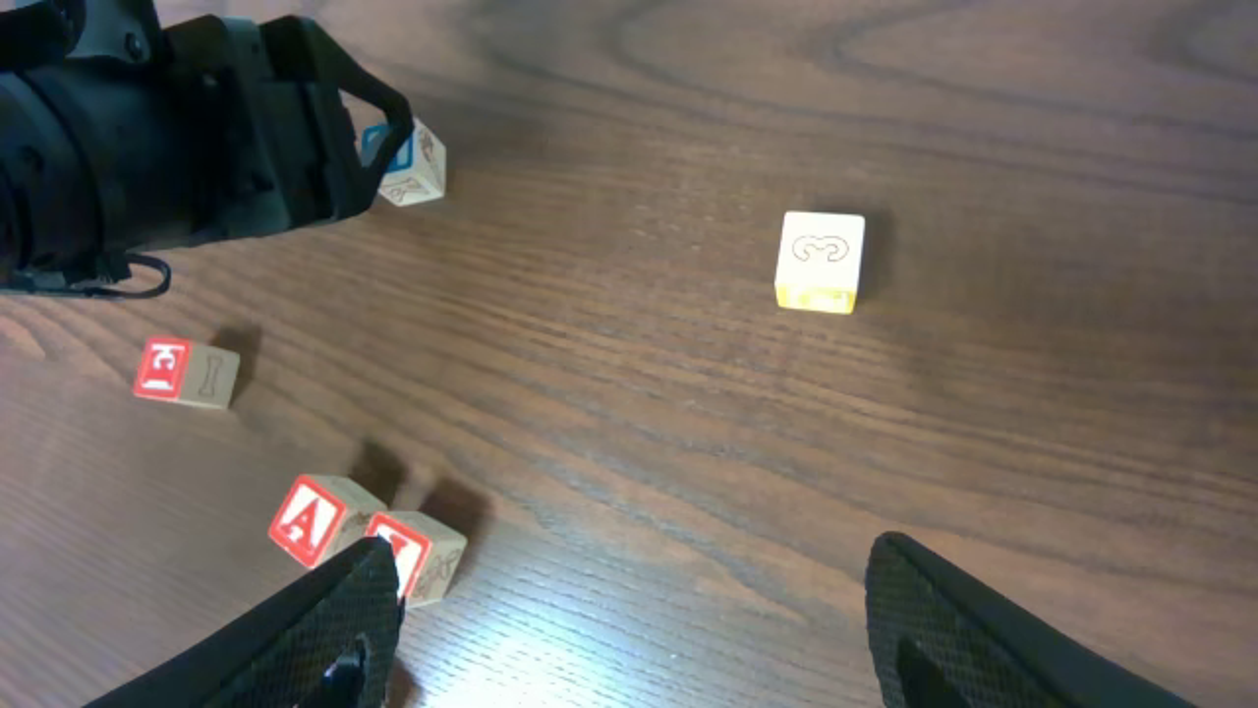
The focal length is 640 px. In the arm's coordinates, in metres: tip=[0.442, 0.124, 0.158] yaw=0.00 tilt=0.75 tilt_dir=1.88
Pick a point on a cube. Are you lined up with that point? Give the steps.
Cube: pixel (822, 236)
Spot straight below the gripper: (738, 555)
Error right in the image ≈ 0.039 m
Error up in the image ≈ 0.116 m
Image right, in the arm's axes = (cos(yaw), sin(yaw)) = (cos(0.00), sin(0.00)) = (1.000, 0.000)
Image up, in the arm's axes = (-sin(yaw), cos(yaw)) = (0.000, 1.000)
Move = error right × image right + error up × image up = 0.039 × (1.000, 0.000) + 0.116 × (0.000, 1.000) = (0.039, 0.116) m
Goal = tip + move = (0.442, 0.124) + (0.039, 0.116) = (0.481, 0.240) m
Length of the move = √(0.039² + 0.116²) = 0.122 m
Lined up (within 0.02 m)? 0.122 ≥ 0.02, so no
